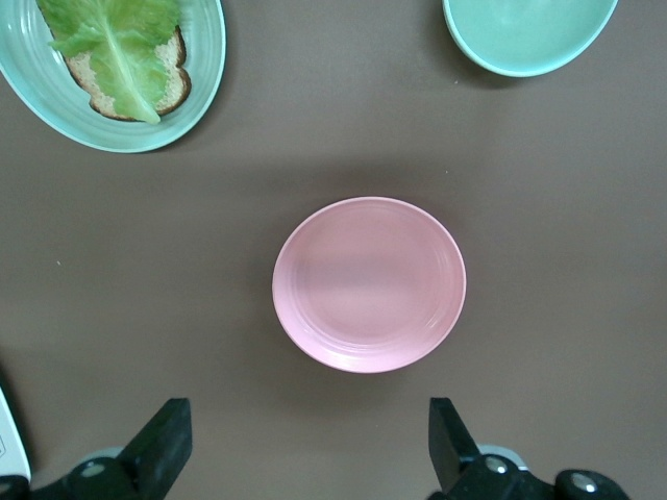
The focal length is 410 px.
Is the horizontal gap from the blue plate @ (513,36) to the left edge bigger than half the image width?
yes

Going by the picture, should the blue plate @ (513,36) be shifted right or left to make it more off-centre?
right

